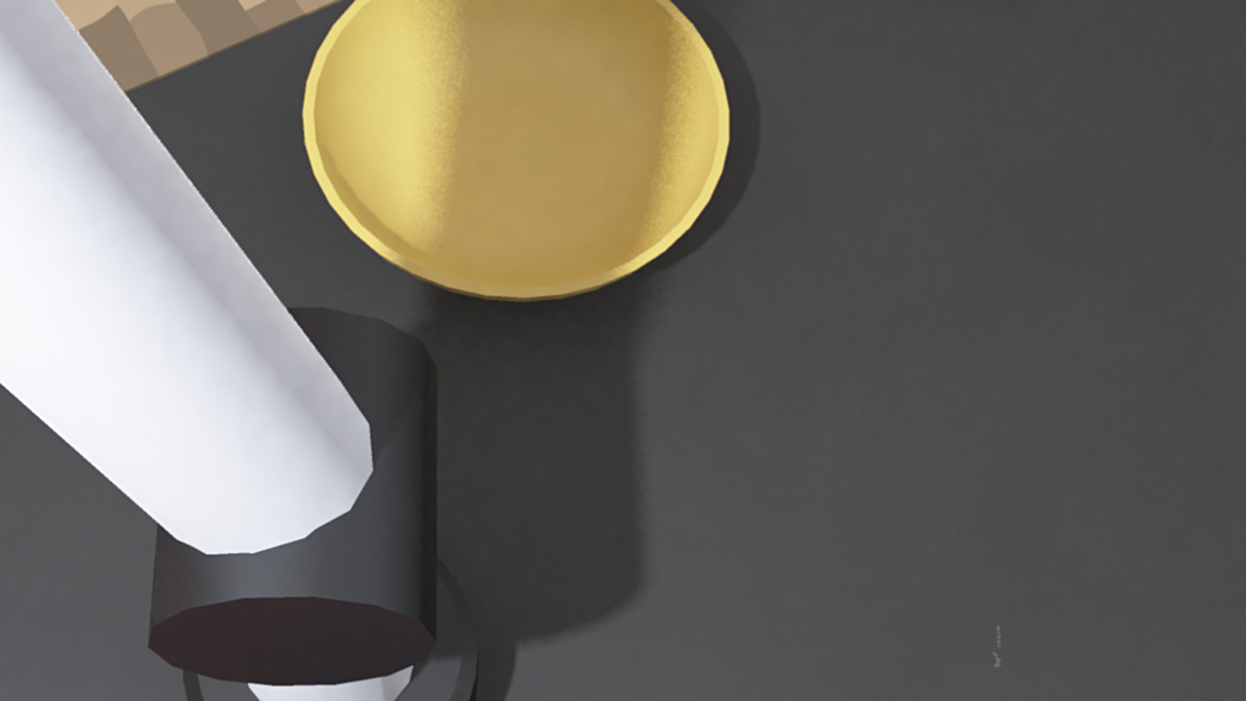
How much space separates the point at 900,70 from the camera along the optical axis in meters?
0.611

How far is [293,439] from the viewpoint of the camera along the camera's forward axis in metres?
0.331

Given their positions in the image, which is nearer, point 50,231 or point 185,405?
point 50,231

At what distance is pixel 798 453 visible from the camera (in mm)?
545

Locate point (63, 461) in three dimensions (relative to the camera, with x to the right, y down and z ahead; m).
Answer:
(-0.159, 0.031, 0.527)

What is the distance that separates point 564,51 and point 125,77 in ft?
0.456

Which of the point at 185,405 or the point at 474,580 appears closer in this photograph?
the point at 185,405

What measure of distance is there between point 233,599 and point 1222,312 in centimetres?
35.2

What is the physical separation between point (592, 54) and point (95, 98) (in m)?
0.347

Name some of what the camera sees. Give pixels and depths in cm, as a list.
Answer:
- bowl (516, 137): 58.4 cm

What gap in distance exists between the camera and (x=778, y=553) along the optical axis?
0.530 metres

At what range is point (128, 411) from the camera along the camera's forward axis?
296mm

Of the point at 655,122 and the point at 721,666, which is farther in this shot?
the point at 655,122

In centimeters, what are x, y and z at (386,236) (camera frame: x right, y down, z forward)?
(-7.0, -3.4, 54.9)

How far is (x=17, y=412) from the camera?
533 millimetres

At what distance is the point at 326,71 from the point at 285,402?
25.3cm

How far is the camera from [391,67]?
58.1 centimetres

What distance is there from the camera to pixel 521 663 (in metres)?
0.510
